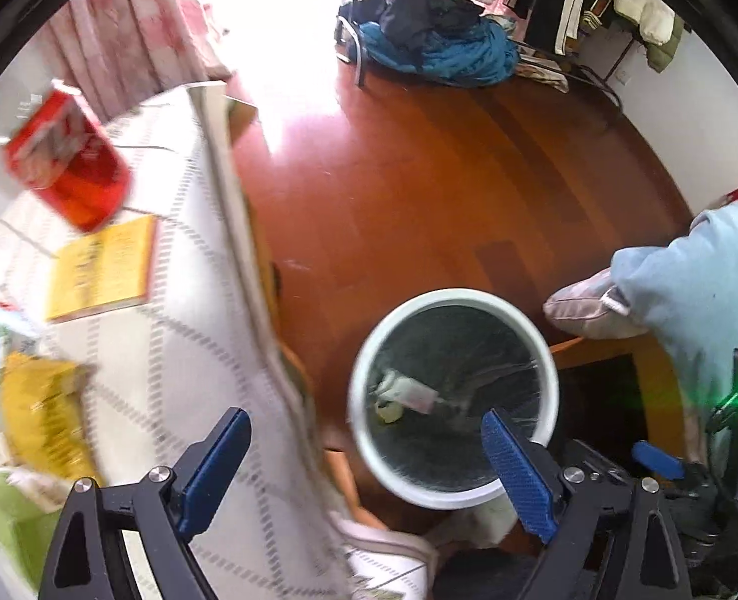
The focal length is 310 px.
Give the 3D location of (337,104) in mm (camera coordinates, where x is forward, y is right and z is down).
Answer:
(792, -92, -596)

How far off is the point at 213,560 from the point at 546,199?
978 millimetres

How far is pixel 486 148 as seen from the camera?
0.784 meters

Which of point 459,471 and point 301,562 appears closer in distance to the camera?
point 301,562

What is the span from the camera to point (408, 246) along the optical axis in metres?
0.654

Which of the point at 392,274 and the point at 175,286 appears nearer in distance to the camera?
the point at 175,286

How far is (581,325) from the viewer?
13.79 inches

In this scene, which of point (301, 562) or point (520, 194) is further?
point (520, 194)

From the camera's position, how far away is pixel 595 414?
0.572 meters

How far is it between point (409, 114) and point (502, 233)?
0.458m

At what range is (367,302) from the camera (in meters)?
0.608

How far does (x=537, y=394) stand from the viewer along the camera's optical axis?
1.066 feet

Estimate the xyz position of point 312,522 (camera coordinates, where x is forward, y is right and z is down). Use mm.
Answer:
(161, -37, 146)

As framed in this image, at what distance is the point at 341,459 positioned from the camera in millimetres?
460

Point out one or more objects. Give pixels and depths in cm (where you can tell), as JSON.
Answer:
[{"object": "red can", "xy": [70, 157]}, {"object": "worktop", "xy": [161, 364], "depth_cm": 13.2}]

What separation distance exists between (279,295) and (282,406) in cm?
40.2

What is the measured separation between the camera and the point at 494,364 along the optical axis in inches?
15.81

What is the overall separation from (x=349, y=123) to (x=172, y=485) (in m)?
0.893
